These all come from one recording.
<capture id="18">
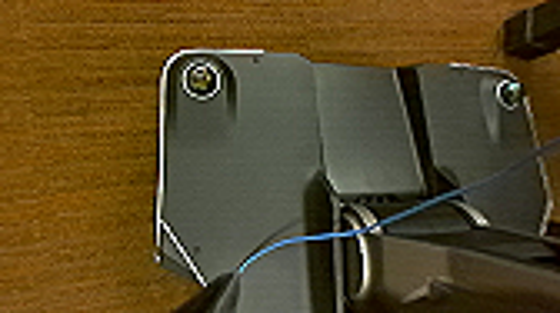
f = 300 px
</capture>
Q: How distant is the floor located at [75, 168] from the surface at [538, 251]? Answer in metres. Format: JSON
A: {"value_m": 0.759}
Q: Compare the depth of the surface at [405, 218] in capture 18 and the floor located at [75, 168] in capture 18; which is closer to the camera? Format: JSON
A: {"value": "surface at [405, 218] in capture 18"}
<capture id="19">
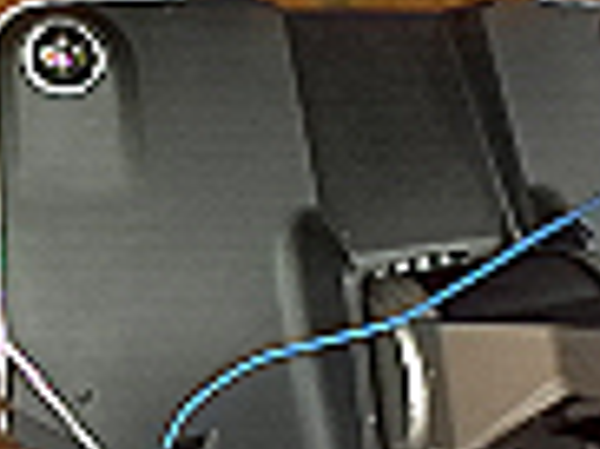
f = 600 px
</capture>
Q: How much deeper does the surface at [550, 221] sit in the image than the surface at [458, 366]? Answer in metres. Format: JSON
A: {"value_m": 0.183}
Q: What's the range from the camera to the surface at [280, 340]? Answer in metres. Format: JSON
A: {"value_m": 0.414}
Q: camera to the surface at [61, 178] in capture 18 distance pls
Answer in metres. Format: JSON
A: {"value_m": 0.634}
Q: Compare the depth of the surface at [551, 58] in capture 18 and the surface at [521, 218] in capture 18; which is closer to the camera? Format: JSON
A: {"value": "surface at [521, 218] in capture 18"}
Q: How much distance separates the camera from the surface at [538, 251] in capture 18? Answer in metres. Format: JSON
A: {"value_m": 0.260}
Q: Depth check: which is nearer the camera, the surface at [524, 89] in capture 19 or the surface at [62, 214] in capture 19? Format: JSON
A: {"value": "surface at [62, 214] in capture 19"}
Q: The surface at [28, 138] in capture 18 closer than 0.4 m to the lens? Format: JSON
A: {"value": false}
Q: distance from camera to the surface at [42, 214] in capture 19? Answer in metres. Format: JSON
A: {"value_m": 0.400}
